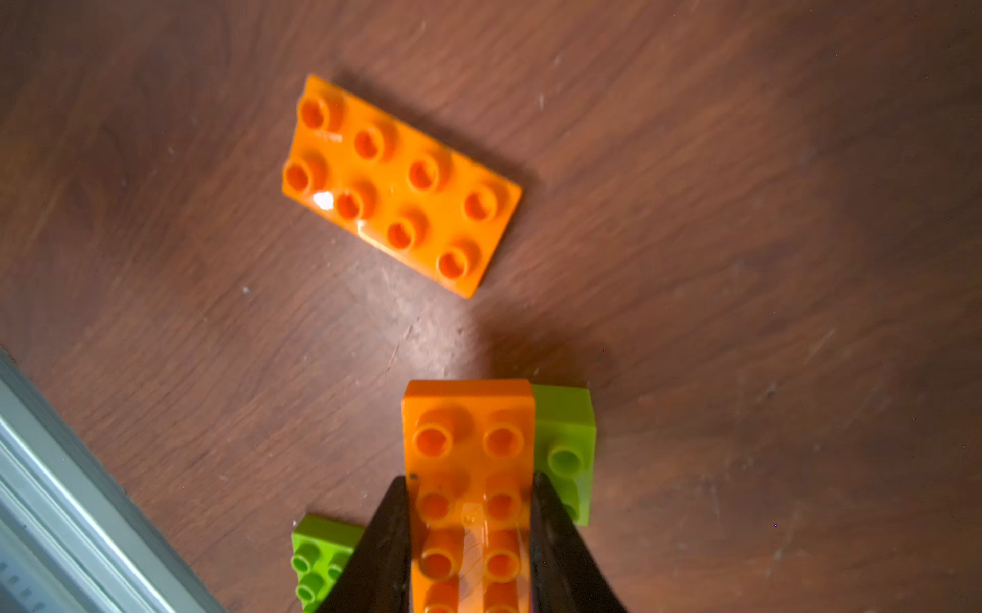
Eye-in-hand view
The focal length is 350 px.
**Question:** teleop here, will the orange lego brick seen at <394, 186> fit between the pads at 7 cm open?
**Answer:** Yes

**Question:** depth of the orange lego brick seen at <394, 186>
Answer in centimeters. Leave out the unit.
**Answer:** 9.8

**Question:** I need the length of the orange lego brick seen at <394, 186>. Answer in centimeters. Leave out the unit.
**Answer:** 6.5

